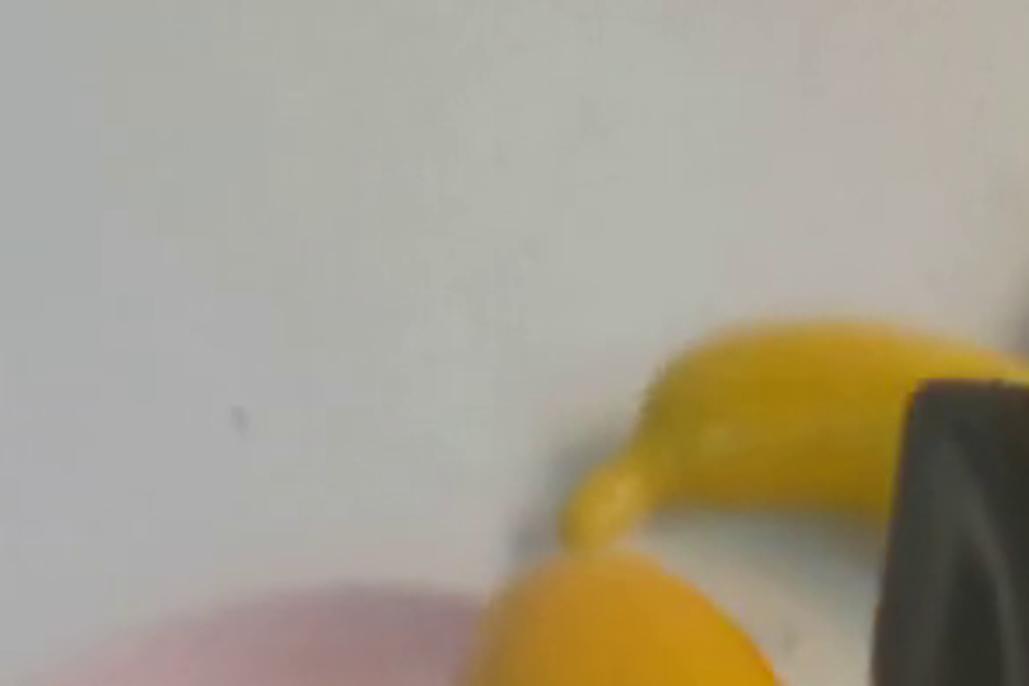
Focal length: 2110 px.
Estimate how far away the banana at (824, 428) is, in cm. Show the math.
Actual size ≈ 4.3 cm
Endpoints: (817, 319), (830, 515)
Size in the image = √((830 - 817)² + (515 - 319)²) = 196 px
Distance = focal length · actual size / size in the image = 2110 · 4.3 / 196 = 46.3 cm
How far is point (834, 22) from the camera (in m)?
0.625
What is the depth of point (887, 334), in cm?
45.7
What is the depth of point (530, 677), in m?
0.348
